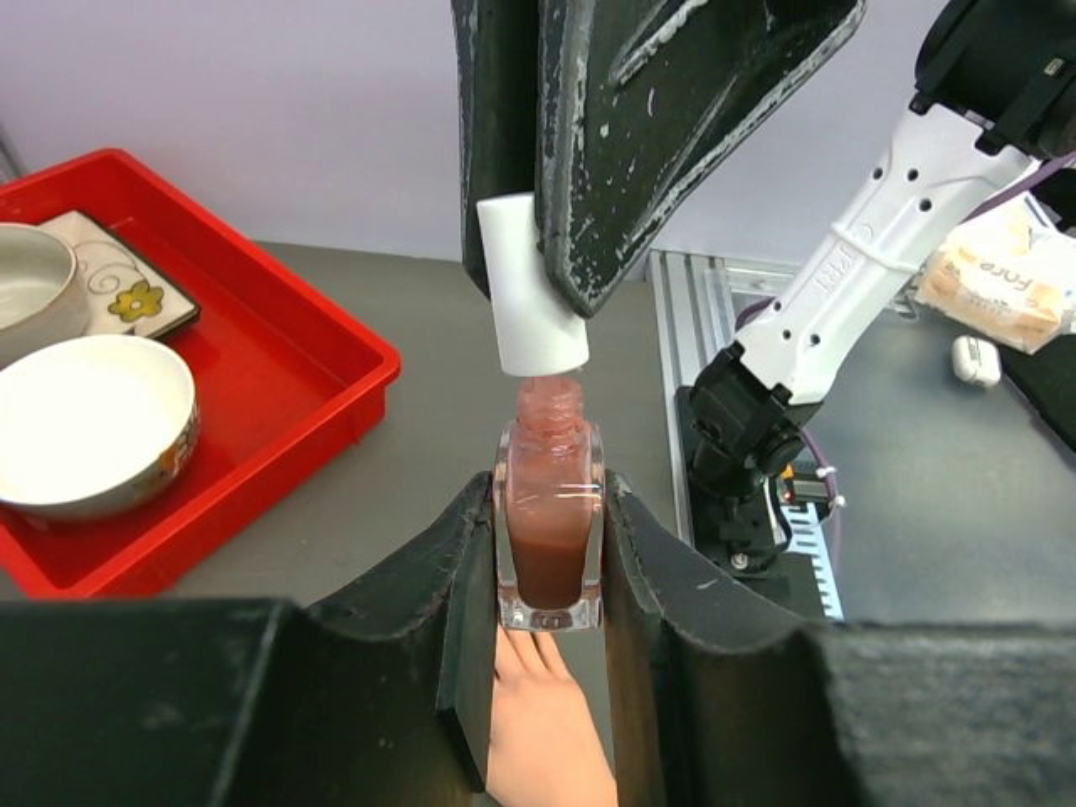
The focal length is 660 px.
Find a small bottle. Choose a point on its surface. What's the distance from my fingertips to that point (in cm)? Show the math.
Where the fingertips would meet: pixel (550, 489), depth ≈ 14.9 cm
Small bottle: pixel (550, 471), depth ≈ 11.7 cm
Ahead = object depth - fingertip depth = 11.7 - 14.9 = -3.2 cm
Right of the fingertips ≈ 0.0 cm
Down from the fingertips ≈ -0.7 cm
Distance = √(ahead² + right² + down²) = √((-3.2)² + 0.0² + (-0.7)²) = 3.3 cm
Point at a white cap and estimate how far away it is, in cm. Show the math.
Position in the image: (540, 332)
Opposite edges: (520, 193), (547, 373)
Apparent size = √((547 - 520)² + (373 - 193)²) = 182 px
Actual size ≈ 3.0 cm
Depth = focal length · actual size / apparent size = 660 · 3.0 / 182 = 10.9 cm
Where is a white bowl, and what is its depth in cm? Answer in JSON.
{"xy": [98, 411], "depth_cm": 52.1}
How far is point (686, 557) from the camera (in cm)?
9.6
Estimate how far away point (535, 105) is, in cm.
11.5
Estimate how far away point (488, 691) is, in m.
0.119
